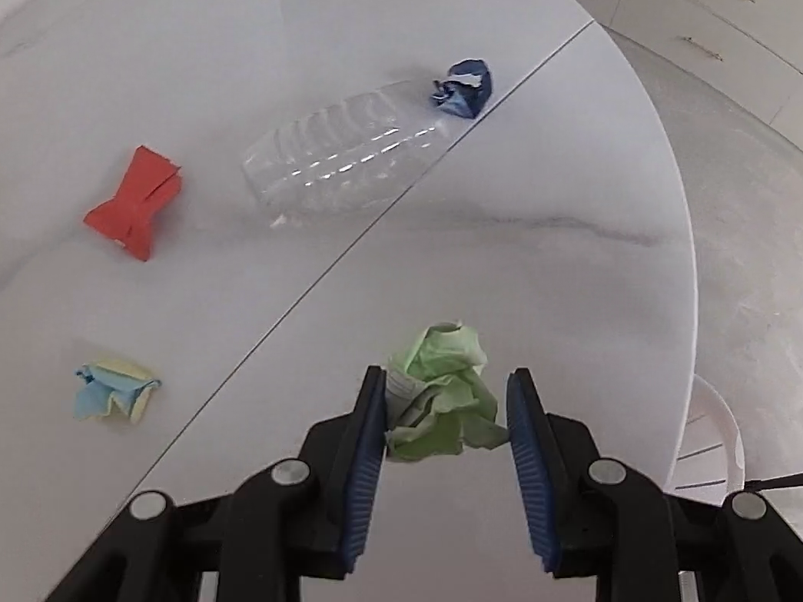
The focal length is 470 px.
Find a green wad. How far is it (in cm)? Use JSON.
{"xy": [443, 396], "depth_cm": 11.2}
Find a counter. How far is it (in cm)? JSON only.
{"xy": [531, 250], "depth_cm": 29.3}
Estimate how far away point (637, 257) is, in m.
0.299
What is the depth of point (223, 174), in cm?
30.1
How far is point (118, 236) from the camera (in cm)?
24.4
